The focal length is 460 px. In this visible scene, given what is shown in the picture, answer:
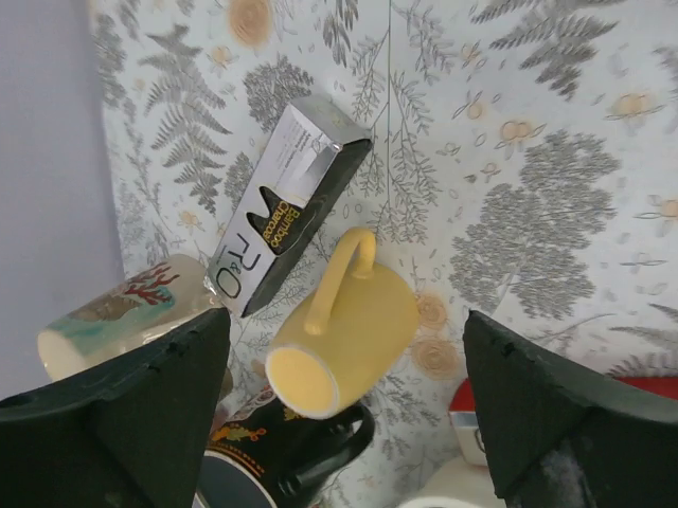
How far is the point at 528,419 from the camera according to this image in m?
0.092

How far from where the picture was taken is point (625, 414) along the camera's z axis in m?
0.062

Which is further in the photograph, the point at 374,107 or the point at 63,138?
the point at 63,138

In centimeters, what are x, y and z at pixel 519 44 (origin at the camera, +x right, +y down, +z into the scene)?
(10.0, -11.6, 24.9)

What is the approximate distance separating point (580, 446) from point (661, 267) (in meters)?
0.234

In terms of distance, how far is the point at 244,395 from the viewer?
1.637 ft

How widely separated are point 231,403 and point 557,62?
456mm

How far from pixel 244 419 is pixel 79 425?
0.338 meters

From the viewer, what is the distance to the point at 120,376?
88 mm

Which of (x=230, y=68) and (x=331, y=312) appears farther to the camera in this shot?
(x=230, y=68)

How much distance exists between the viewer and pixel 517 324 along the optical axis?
1.014 ft

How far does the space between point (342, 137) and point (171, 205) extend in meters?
0.231

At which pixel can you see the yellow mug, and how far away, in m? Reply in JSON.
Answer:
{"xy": [371, 318], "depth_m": 0.302}

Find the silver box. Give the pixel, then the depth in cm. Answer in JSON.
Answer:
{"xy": [287, 206], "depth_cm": 31.9}

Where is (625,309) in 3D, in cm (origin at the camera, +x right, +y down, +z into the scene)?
(17.4, 3.4, 27.0)

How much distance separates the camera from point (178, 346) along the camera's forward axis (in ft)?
0.346

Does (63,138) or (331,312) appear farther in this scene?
(63,138)

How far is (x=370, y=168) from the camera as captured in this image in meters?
0.323

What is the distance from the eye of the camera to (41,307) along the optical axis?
46.3 centimetres
